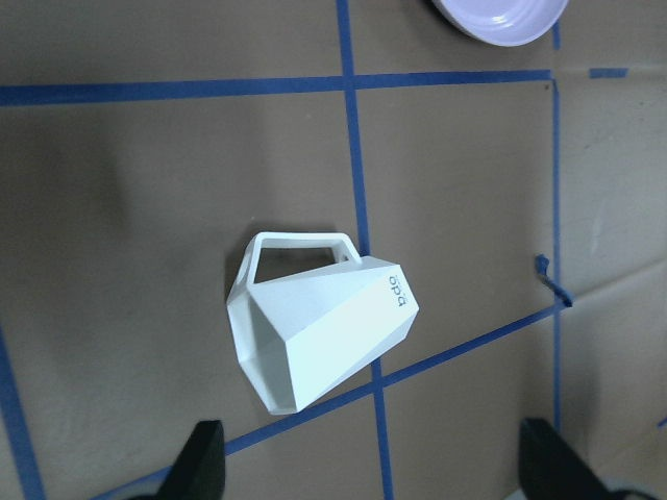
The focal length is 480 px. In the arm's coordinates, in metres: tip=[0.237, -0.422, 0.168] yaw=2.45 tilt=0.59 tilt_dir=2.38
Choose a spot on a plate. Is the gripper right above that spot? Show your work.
Plate: at (505, 23)
Where the gripper would land: (198, 309)
Error right in the picture: about 0.269 m
Error up in the picture: about 0.213 m
Picture right, in the arm's axes = (cos(yaw), sin(yaw)) = (cos(2.45), sin(2.45)) = (-0.770, 0.638)
Picture up, in the arm's axes = (-sin(yaw), cos(yaw)) = (-0.638, -0.770)
Move = error right * picture right + error up * picture up = 0.269 * (-0.770, 0.638) + 0.213 * (-0.638, -0.770) = (-0.343, 0.008) m
Target = tip + move = (0.237, -0.422) + (-0.343, 0.008) = (-0.106, -0.414) m
Length of the move = sqrt((-0.343)^2 + 0.008^2) = 0.343 m
Lined up (within 0.02 m)? 0.343 >= 0.02, so no
